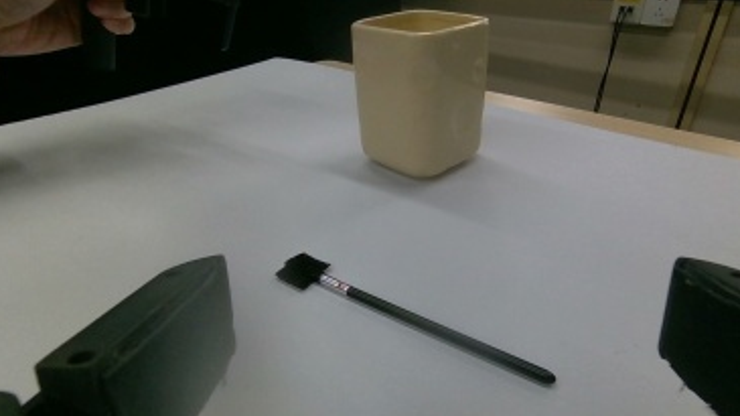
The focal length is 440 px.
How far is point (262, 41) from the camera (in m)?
1.00
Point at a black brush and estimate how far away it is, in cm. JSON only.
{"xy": [303, 272], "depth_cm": 26.1}
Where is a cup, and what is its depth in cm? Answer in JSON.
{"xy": [418, 47], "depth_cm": 28.9}
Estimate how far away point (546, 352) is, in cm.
21.2
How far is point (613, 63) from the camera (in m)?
1.37
